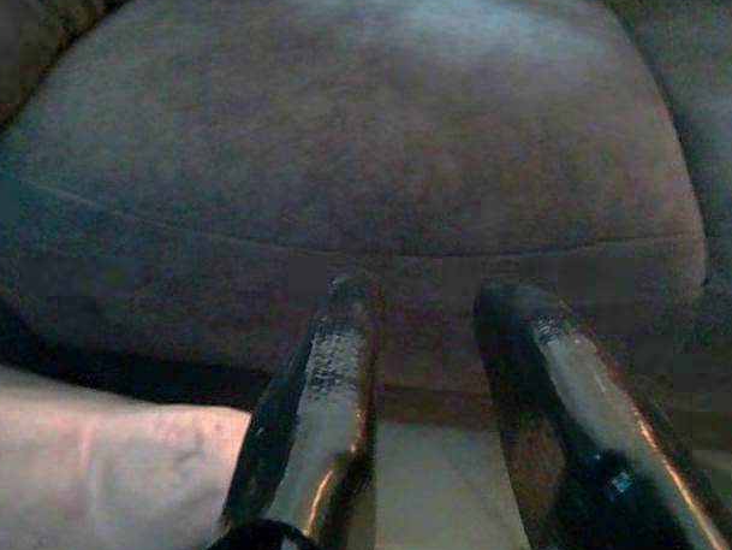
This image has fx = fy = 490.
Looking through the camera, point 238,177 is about 301 mm away.
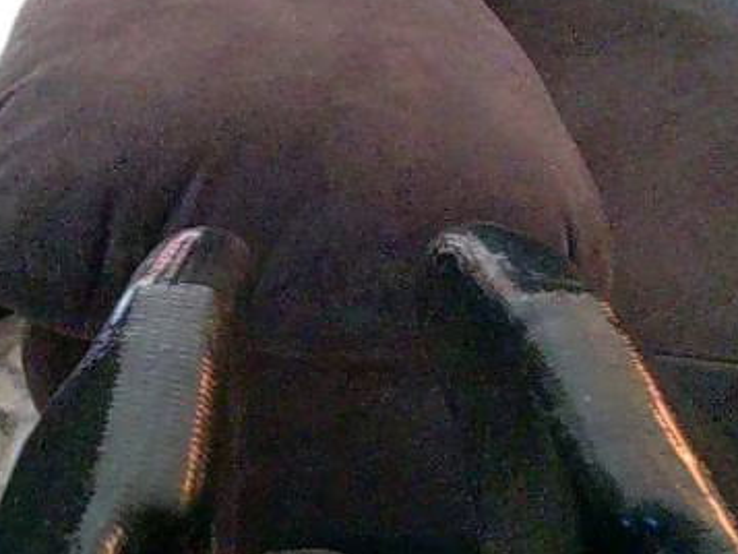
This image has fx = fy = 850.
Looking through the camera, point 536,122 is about 336 mm away.
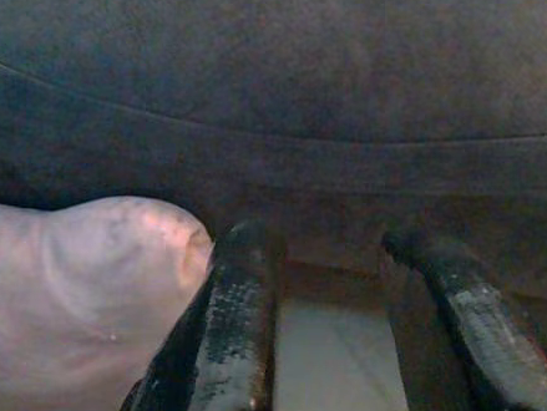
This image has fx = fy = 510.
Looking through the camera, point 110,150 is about 347 mm away.
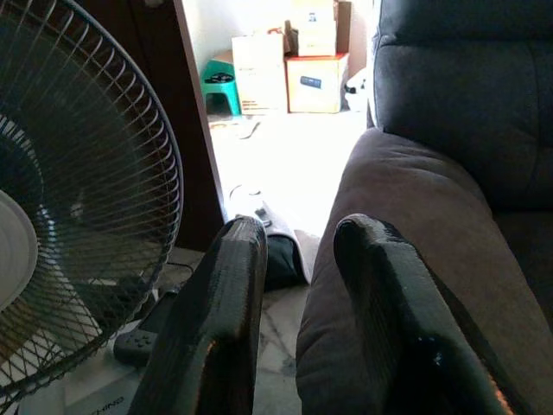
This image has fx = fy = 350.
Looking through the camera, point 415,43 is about 660 mm away.
